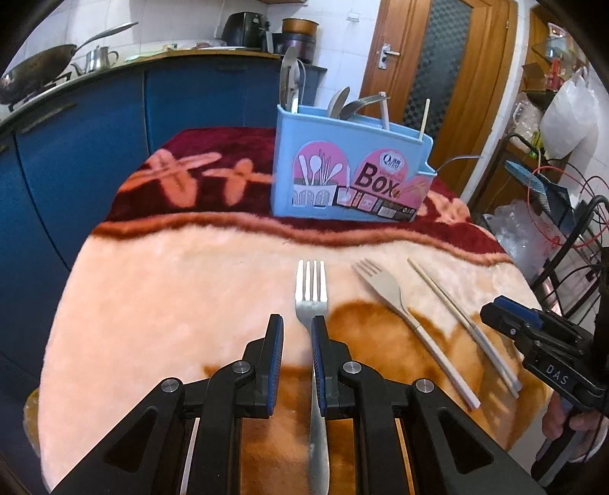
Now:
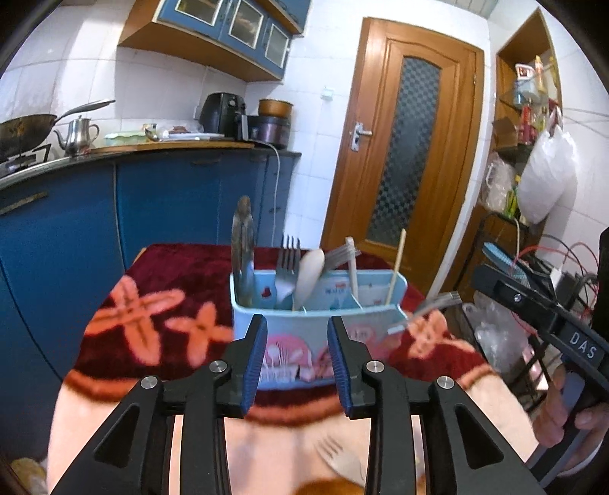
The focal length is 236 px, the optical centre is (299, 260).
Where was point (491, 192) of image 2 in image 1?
[517, 128]
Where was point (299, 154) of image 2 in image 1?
[324, 70]
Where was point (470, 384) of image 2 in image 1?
[494, 262]
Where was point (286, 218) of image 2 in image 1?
hidden
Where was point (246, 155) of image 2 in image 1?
[273, 65]
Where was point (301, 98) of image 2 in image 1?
[326, 19]
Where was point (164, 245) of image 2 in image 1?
[197, 128]
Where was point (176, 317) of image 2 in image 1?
[213, 169]
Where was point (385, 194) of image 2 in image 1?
[411, 112]
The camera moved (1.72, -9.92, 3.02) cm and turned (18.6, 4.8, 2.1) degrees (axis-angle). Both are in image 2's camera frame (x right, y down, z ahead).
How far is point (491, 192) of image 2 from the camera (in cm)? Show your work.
Same point in image 1: (517, 128)
Lens distortion: too large to triangulate
Depth ≈ 90.3 cm
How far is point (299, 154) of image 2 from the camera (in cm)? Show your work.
Same point in image 1: (324, 70)
Lens distortion: too large to triangulate
Depth ≈ 147.1 cm
